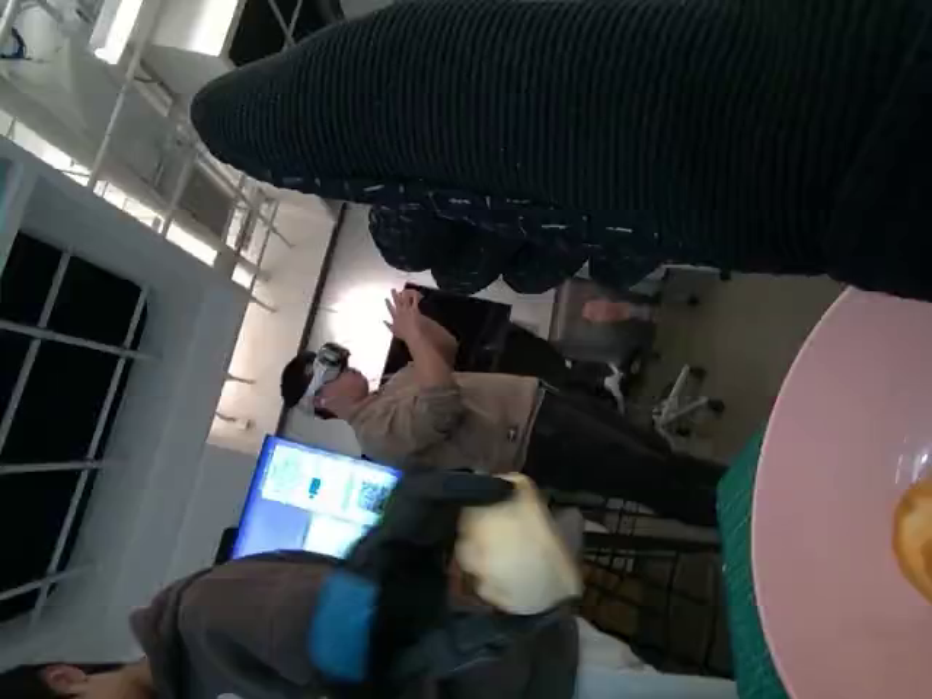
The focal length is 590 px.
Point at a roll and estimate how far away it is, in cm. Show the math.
Position in the image: (504, 562)
Edges: (487, 507), (545, 610)
Apparent size = sqrt((545 - 487)^2 + (610 - 507)^2) = 118 px
True size ≈ 5.2 cm
Distance = focal length * true size / apparent size = 590 * 5.2 / 118 = 26.0 cm
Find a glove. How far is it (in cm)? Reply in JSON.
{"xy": [612, 130], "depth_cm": 6.9}
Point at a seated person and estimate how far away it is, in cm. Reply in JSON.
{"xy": [436, 415], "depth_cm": 126.4}
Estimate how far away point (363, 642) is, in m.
0.25
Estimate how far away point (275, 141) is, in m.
0.08
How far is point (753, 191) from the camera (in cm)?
6.4
